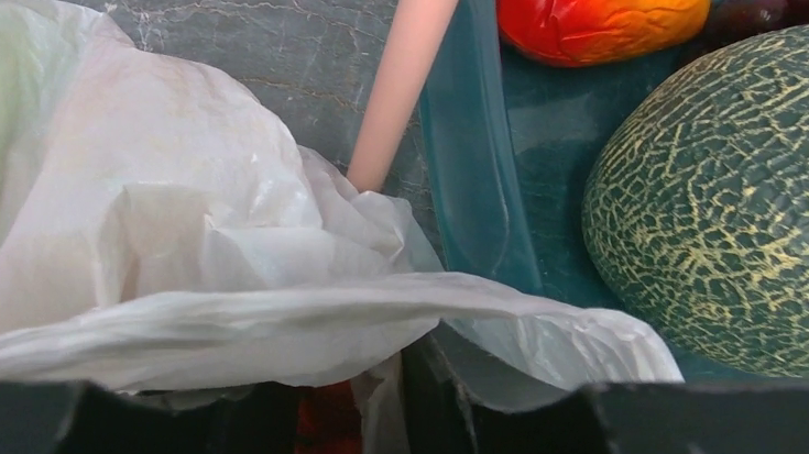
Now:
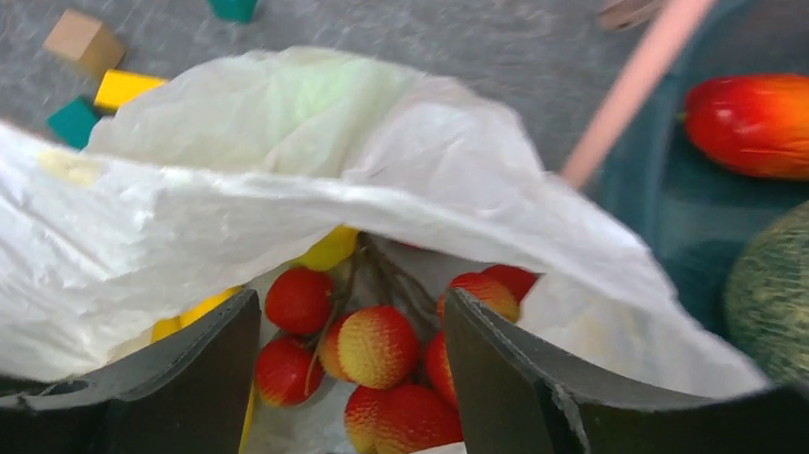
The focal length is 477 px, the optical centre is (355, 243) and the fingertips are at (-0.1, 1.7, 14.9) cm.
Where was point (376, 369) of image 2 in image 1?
out of view
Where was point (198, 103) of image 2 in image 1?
out of view
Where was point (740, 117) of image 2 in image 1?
out of view
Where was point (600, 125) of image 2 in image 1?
[399, 54]
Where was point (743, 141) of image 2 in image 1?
[562, 26]
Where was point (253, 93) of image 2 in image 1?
out of view
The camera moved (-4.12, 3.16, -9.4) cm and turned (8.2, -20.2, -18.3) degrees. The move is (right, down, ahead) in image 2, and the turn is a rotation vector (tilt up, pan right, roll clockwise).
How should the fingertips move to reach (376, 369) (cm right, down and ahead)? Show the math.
In image 1: out of view, so can't triangulate
Depth by eye ≈ 20.4 cm
Right of the camera = (x - centre x) · depth / focal length = (376 - 355) · 20.4 / 477 = 0.9 cm
Down from the camera = (y - centre y) · depth / focal length = (369 - 243) · 20.4 / 477 = 5.4 cm
From the fingertips = (right, down, depth) - fingertips = (0.9, 5.4, 20.4) - (-0.1, 1.7, 14.9) = (1.0, 3.7, 5.5) cm
Would the fingertips close on that exact spot? no
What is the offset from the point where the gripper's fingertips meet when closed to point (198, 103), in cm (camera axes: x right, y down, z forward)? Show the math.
In image 1: out of view, so can't triangulate
Depth by eye ≈ 23.5 cm
Right of the camera = (x - centre x) · depth / focal length = (198 - 355) · 23.5 / 477 = -7.7 cm
Down from the camera = (y - centre y) · depth / focal length = (103 - 243) · 23.5 / 477 = -6.9 cm
From the fingertips = (right, down, depth) - fingertips = (-7.7, -6.9, 23.5) - (-0.1, 1.7, 14.9) = (-7.6, -8.6, 8.6) cm
Would the fingertips close on that exact spot? no
